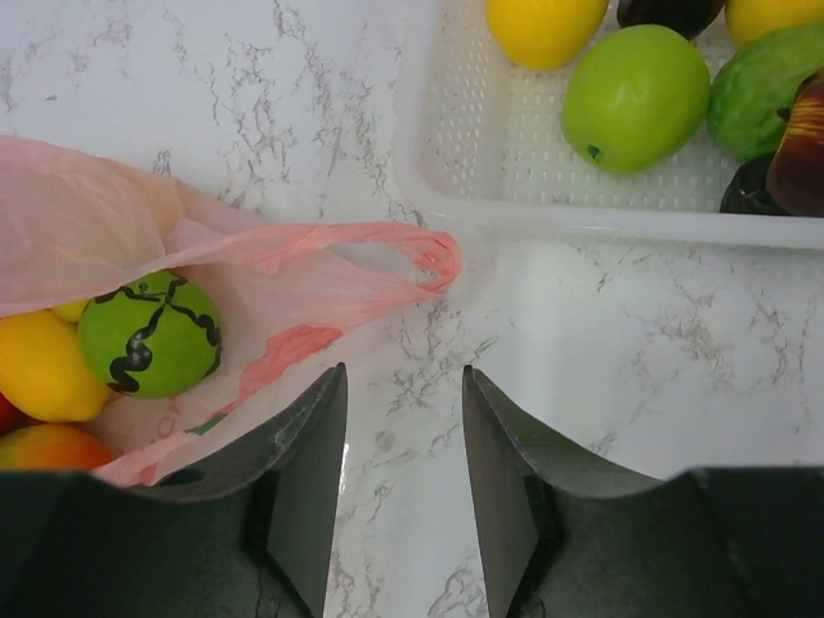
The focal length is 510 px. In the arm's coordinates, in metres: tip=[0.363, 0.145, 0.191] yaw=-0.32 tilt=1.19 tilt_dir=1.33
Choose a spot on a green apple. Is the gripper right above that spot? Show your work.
Green apple: pixel (636, 102)
Where the gripper would land: (460, 431)
Gap right in the image: about 0.110 m
Gap up in the image: about 0.163 m
Image right, in the arm's axes = (cos(yaw), sin(yaw)) = (cos(-0.32), sin(-0.32)) = (0.949, -0.315)
Image up, in the arm's axes = (-sin(yaw), cos(yaw)) = (0.315, 0.949)
Move = gap right * image right + gap up * image up = 0.110 * (0.949, -0.315) + 0.163 * (0.315, 0.949) = (0.156, 0.120) m
Target = tip + move = (0.363, 0.145) + (0.156, 0.120) = (0.519, 0.265) m
Distance to move = sqrt(0.156^2 + 0.120^2) = 0.197 m
Lined up (within 0.02 m)? 0.197 >= 0.02, so no
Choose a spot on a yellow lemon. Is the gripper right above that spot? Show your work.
Yellow lemon: pixel (751, 18)
Where the gripper would land: (460, 431)
Gap right in the image: about 0.195 m
Gap up in the image: about 0.238 m
Image right, in the arm's axes = (cos(yaw), sin(yaw)) = (cos(-0.32), sin(-0.32)) = (0.949, -0.315)
Image up, in the arm's axes = (-sin(yaw), cos(yaw)) = (0.315, 0.949)
Move = gap right * image right + gap up * image up = 0.195 * (0.949, -0.315) + 0.238 * (0.315, 0.949) = (0.260, 0.164) m
Target = tip + move = (0.363, 0.145) + (0.260, 0.164) = (0.623, 0.309) m
Distance to move = sqrt(0.260^2 + 0.164^2) = 0.307 m
Lined up (within 0.02 m)? 0.307 >= 0.02, so no
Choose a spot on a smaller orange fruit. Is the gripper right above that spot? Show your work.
Smaller orange fruit: pixel (53, 444)
Where the gripper would land: (460, 431)
Gap right in the image: about -0.250 m
Gap up in the image: about -0.007 m
Image right, in the arm's axes = (cos(yaw), sin(yaw)) = (cos(-0.32), sin(-0.32)) = (0.949, -0.315)
Image up, in the arm's axes = (-sin(yaw), cos(yaw)) = (0.315, 0.949)
Move = gap right * image right + gap up * image up = -0.250 * (0.949, -0.315) + (-0.007) * (0.315, 0.949) = (-0.239, 0.072) m
Target = tip + move = (0.363, 0.145) + (-0.239, 0.072) = (0.124, 0.217) m
Distance to move = sqrt((-0.239)^2 + 0.072^2) = 0.250 m
Lined up (within 0.02 m)? 0.250 >= 0.02, so no
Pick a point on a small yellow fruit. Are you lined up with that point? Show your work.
Small yellow fruit: pixel (72, 314)
Where the gripper would land: (460, 431)
Gap right in the image: about -0.237 m
Gap up in the image: about 0.072 m
Image right, in the arm's axes = (cos(yaw), sin(yaw)) = (cos(-0.32), sin(-0.32)) = (0.949, -0.315)
Image up, in the arm's axes = (-sin(yaw), cos(yaw)) = (0.315, 0.949)
Move = gap right * image right + gap up * image up = -0.237 * (0.949, -0.315) + 0.072 * (0.315, 0.949) = (-0.202, 0.143) m
Target = tip + move = (0.363, 0.145) + (-0.202, 0.143) = (0.161, 0.288) m
Distance to move = sqrt((-0.202)^2 + 0.143^2) = 0.247 m
Lined up (within 0.02 m)? 0.247 >= 0.02, so no
